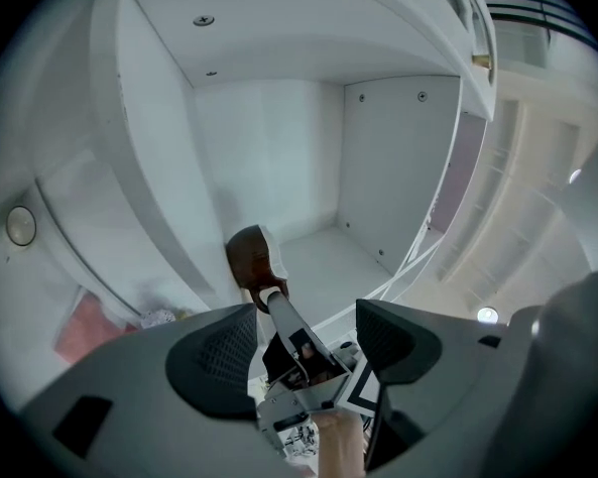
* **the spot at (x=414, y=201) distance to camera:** 23 cm
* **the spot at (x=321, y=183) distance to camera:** 38 cm
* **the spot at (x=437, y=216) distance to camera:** 43 cm
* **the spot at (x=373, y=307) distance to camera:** 7 cm
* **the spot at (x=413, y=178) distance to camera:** 21 cm
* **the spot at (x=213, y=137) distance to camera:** 23 cm
